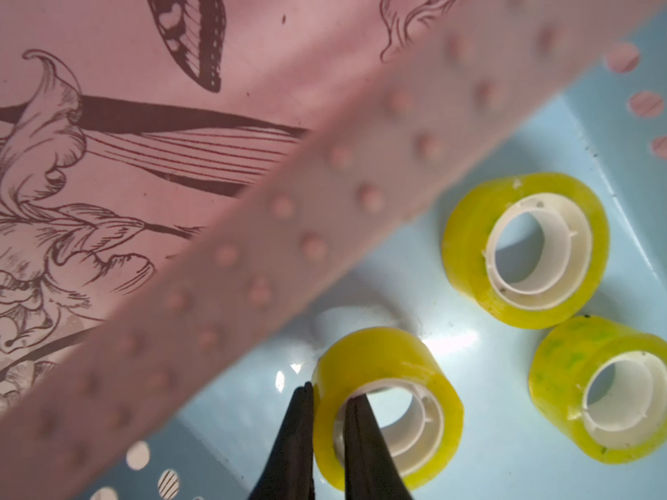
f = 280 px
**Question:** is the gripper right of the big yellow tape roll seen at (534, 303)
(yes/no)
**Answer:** No.

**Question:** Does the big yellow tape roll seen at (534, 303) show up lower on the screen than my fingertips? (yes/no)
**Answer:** No.

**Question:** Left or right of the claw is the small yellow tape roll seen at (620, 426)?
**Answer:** Right.

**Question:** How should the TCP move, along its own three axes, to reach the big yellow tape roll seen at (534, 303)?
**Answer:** Right by 0.071 meters, up by 0.027 meters, forward by 0.017 meters.

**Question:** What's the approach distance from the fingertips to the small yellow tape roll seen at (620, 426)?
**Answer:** 0.006 meters.

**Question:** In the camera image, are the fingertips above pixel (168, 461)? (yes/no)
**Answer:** Yes.

